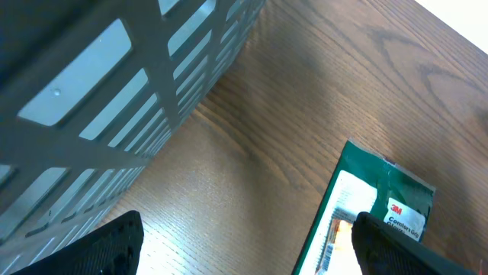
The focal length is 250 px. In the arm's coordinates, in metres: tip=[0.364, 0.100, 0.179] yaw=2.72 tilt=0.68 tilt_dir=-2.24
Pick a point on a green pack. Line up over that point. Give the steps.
Green pack: at (374, 187)
Spot straight below the gripper: (211, 201)
Gap right in the image ≈ 0.197 m
Gap up in the image ≈ 0.016 m
Image right, in the arm's axes = (cos(yaw), sin(yaw)) = (cos(2.72), sin(2.72)) = (-0.912, 0.409)
Image up, in the arm's axes = (-sin(yaw), cos(yaw)) = (-0.409, -0.912)
Move = gap right × image right + gap up × image up = 0.197 × (-0.912, 0.409) + 0.016 × (-0.409, -0.912) = (-0.186, 0.066) m
Target = tip + move = (0.364, 0.100) + (-0.186, 0.066) = (0.178, 0.166) m
Length of the move = √((-0.186)² + 0.066²) = 0.197 m
Lined up before the move (within 0.02 m)? 0.197 ≥ 0.02, so no
